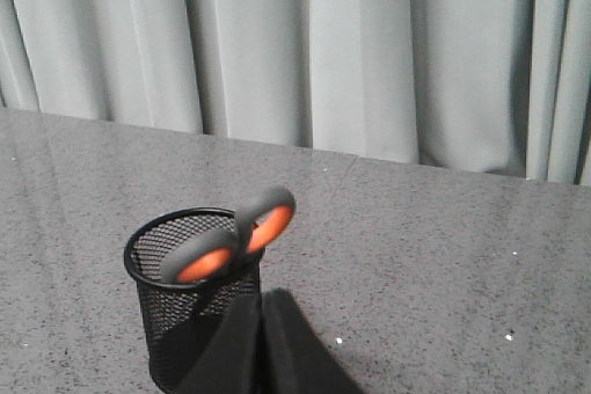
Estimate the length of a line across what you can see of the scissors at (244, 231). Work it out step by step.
Real size ≈ 7.4 cm
Endpoints: (167, 283), (293, 199)
Size in the image = √((293 - 167)² + (283 - 199)²) = 151 px
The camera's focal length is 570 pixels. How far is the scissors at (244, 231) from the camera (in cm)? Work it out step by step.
Depth = focal length · real size / size in the image = 570 · 7.4 / 151 = 27.9 cm
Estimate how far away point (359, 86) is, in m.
0.632
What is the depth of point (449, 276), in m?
0.471
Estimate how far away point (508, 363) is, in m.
0.388
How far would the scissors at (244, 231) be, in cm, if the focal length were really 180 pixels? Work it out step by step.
Depth = focal length · real size / size in the image = 180 · 7.4 / 151 = 8.8 cm
